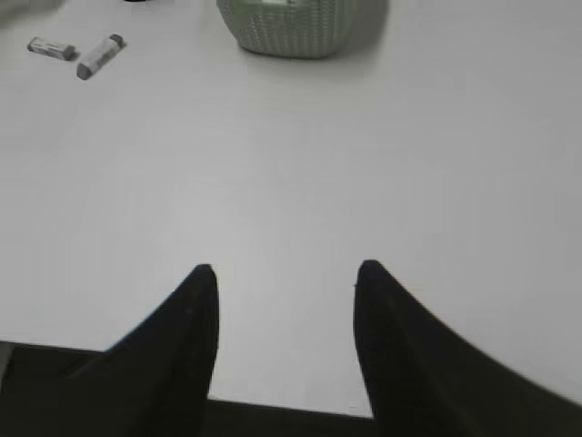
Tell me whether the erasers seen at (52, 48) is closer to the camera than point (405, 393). no
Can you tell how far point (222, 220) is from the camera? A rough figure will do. 388 millimeters from the camera.
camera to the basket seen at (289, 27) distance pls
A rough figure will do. About 431 millimeters from the camera.
